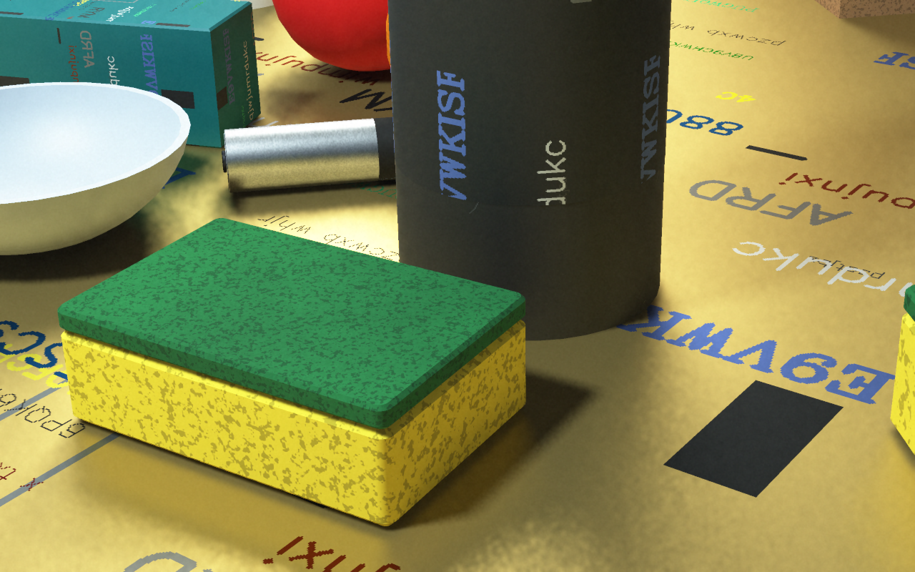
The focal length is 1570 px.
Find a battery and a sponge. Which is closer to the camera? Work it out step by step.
Battery: at (309, 154), depth ≈ 51.3 cm
Sponge: at (299, 364), depth ≈ 35.1 cm
Comparison: 35.1 < 51.3
Closer to the camera: sponge
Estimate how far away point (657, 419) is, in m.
0.388
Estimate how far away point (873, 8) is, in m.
0.684
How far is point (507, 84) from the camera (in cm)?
39.4
